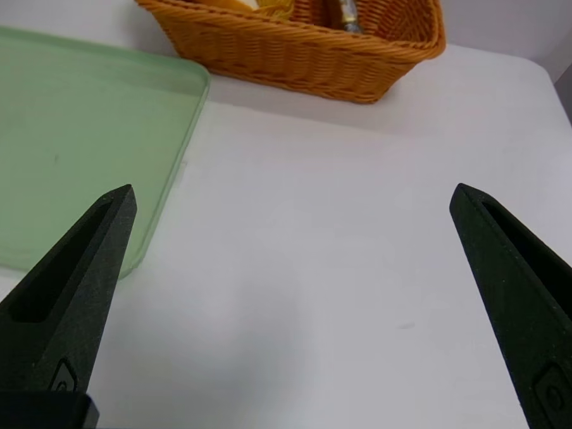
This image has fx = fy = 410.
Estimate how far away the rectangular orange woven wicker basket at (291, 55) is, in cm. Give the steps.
Real span ≈ 26.1 cm
Opposite edges: (173, 43), (445, 43)
Apparent span = 445 - 173 = 272 px
Depth = focal length × real span / apparent span = 410 × 26.1 / 272 = 39.3 cm
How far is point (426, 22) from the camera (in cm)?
40.8
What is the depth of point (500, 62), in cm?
52.7
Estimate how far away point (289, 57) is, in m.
0.40
